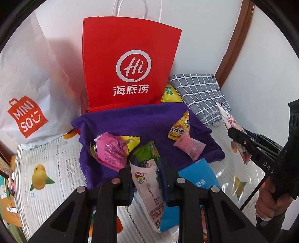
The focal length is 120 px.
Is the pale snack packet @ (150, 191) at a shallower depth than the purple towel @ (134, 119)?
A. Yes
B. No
A.
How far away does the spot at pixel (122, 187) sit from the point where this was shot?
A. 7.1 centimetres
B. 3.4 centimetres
A.
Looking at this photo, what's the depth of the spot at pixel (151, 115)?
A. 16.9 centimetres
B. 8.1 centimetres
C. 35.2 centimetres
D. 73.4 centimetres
C.
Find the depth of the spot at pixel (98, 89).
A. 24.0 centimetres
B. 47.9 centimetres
A.
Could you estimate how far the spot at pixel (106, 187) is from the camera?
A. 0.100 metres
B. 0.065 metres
B.
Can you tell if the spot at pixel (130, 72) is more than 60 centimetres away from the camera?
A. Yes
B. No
B.
